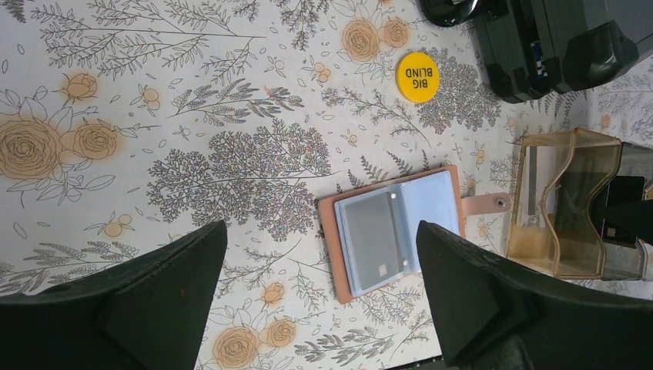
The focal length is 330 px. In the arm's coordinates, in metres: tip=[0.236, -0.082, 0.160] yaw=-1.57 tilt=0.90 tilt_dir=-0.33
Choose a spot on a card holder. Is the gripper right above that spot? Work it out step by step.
Card holder: at (393, 232)
Where the gripper would land: (260, 203)
Error right in the picture ≈ 0.128 m
Error up in the picture ≈ -0.031 m
Picture right, in the arm's axes = (cos(yaw), sin(yaw)) = (cos(-1.57), sin(-1.57)) = (0.001, -1.000)
Picture up, in the arm's axes = (-sin(yaw), cos(yaw)) = (1.000, 0.001)
Move = error right * picture right + error up * picture up = 0.128 * (0.001, -1.000) + (-0.031) * (1.000, 0.001) = (-0.031, -0.128) m
New position = tip + move = (0.236, -0.082) + (-0.031, -0.128) = (0.205, -0.210) m
Distance to move = sqrt((-0.031)^2 + (-0.128)^2) = 0.132 m
Lined up (within 0.02 m)? 0.132 >= 0.02, so no
